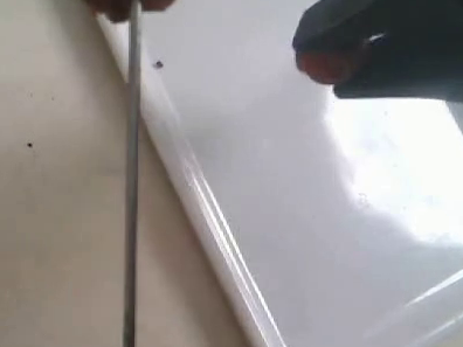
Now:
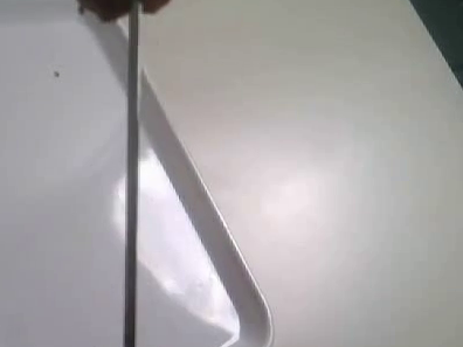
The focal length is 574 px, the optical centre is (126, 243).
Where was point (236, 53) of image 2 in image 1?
out of view
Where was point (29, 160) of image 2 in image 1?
[264, 52]
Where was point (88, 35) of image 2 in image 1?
out of view
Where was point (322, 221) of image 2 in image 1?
out of view
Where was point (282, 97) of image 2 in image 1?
out of view
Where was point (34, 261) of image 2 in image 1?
[269, 161]
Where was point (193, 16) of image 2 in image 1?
out of view
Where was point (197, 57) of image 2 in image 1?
out of view
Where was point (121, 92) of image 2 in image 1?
out of view
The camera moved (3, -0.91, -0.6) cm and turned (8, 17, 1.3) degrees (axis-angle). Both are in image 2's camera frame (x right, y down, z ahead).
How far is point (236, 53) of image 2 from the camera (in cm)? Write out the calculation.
Same point in image 1: out of view, so can't triangulate
Depth by eye ≈ 47.9 cm
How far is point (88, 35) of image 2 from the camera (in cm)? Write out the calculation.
Same point in image 1: out of view, so can't triangulate
Depth by eye ≈ 37.5 cm
